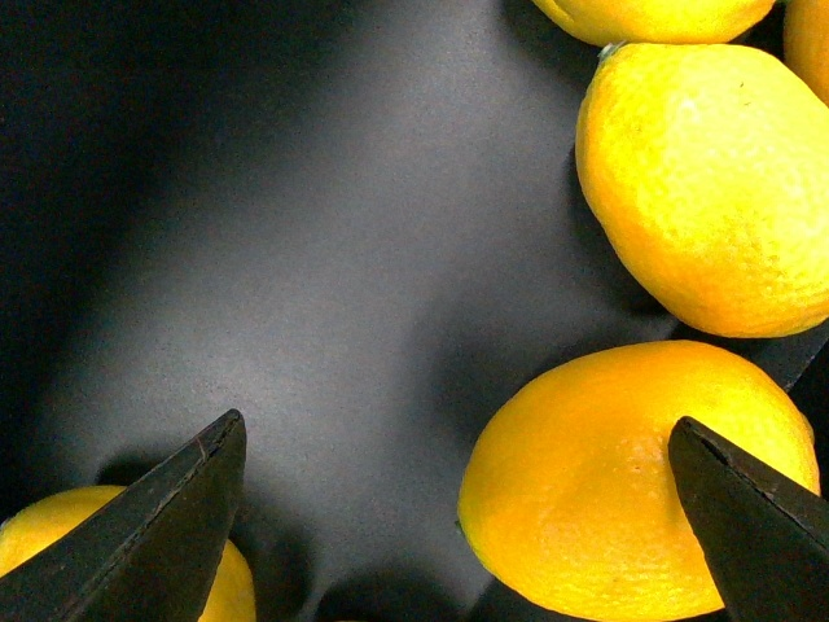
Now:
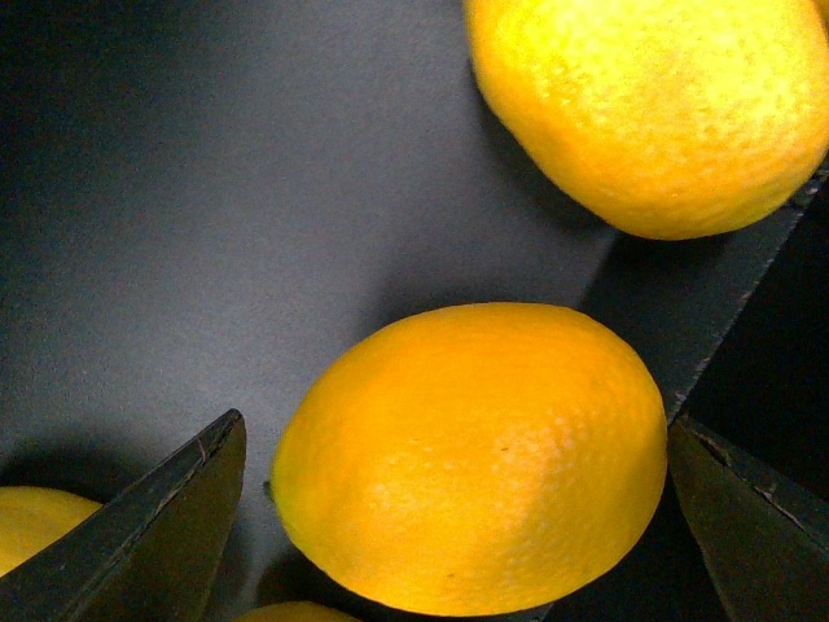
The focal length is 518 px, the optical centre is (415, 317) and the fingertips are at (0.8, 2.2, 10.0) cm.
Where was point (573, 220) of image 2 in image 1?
[639, 306]
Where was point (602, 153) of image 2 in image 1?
[683, 260]
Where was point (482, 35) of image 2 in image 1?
[597, 151]
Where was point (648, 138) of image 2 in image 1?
[723, 255]
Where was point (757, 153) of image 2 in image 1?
[809, 282]
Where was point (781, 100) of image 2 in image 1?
out of view
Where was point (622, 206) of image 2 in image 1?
[689, 303]
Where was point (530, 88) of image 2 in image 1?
[631, 200]
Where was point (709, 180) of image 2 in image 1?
[766, 296]
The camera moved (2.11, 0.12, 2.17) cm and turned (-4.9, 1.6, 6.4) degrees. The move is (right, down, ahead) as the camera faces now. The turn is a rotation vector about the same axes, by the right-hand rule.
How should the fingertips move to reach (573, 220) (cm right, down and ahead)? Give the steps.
Match in image 1: (639, 306)
Lens distortion: small
Without the rotation = (639, 306) rotated by (4.9, -1.6, -6.4) degrees = (619, 238)
Disparity in x = 619 - 573 = 46 px
Pixels from centre = 619 - 415 = 204 px
Depth = (focal length · move right - pixels from centre · move ahead) / disparity = (518 · 2.11 - 204 · 2.17) / 46 = (1092.98 - 442.68) / 46 = 650.3 / 46 = 14.1 cm
Right of the camera = (x - centre x) · depth / focal length = (573 - 415) · 14.1 / 518 = 4.3 cm
Down from the camera = (y - centre y) · depth / focal length = (220 - 317) · 14.1 / 518 = -2.6 cm
From the fingertips = (right, down, depth) - fingertips = (4.3, -2.6, 14.1) - (0.8, 2.2, 10.0) = (3.5, -4.8, 4.1) cm
Between the fingers? no
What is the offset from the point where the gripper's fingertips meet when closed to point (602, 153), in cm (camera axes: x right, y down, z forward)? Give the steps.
Match in image 1: (683, 260)
Lens distortion: small
Without the rotation = (683, 260) rotated by (4.9, -1.6, -6.4) degrees = (658, 187)
Disparity in x = 658 - 602 = 56 px
Pixels from centre = 658 - 415 = 243 px
Depth = (focal length · move right - pixels from centre · move ahead) / disparity = (518 · 2.11 - 243 · 2.17) / 56 = (1092.98 - 527.31) / 56 = 565.67 / 56 = 10.1 cm
Right of the camera = (x - centre x) · depth / focal length = (602 - 415) · 10.1 / 518 = 3.6 cm
Down from the camera = (y - centre y) · depth / focal length = (153 - 317) · 10.1 / 518 = -3.2 cm
From the fingertips = (right, down, depth) - fingertips = (3.6, -3.2, 10.1) - (0.8, 2.2, 10.0) = (2.8, -5.4, 0.1) cm
Between the fingers? no
